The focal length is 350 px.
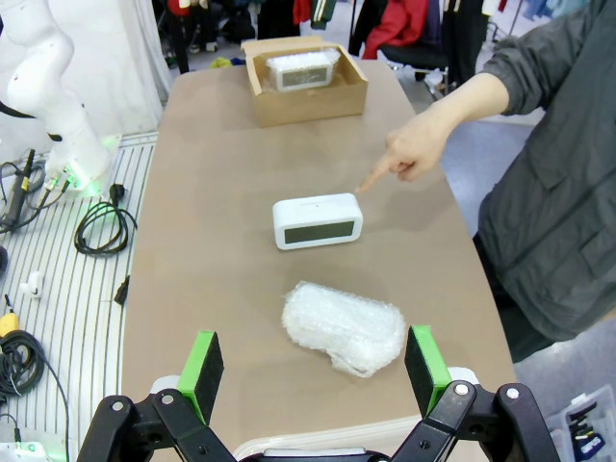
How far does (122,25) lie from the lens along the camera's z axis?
1354 mm

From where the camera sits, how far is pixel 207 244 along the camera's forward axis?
0.572 m

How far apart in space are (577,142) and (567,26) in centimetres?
20.5

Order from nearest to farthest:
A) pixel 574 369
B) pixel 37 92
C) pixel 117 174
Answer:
pixel 37 92, pixel 117 174, pixel 574 369

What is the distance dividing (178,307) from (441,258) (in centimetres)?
43.4

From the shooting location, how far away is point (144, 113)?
6.046 feet

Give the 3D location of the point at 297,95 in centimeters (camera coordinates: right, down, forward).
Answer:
(-2.1, -29.1, 68.1)

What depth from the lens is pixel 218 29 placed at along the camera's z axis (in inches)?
105.35

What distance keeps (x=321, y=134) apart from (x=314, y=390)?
50.9 centimetres

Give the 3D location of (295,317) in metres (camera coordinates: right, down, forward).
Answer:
(-0.015, 0.098, 0.429)

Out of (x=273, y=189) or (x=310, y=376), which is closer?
(x=310, y=376)

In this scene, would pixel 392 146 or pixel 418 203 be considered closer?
pixel 392 146

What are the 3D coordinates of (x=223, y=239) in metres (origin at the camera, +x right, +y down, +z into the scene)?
(-0.141, 0.002, 0.579)

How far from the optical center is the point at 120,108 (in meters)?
1.760

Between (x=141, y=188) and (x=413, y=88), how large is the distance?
7.363ft

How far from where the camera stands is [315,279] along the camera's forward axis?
0.542 m

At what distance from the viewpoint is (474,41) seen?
195.9 cm

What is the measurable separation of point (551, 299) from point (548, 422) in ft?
3.788

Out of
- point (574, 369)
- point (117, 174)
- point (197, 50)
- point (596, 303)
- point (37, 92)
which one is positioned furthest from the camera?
point (197, 50)

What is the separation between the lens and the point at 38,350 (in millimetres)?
541

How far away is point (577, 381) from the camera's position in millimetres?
1259

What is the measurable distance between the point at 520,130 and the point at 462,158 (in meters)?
0.750
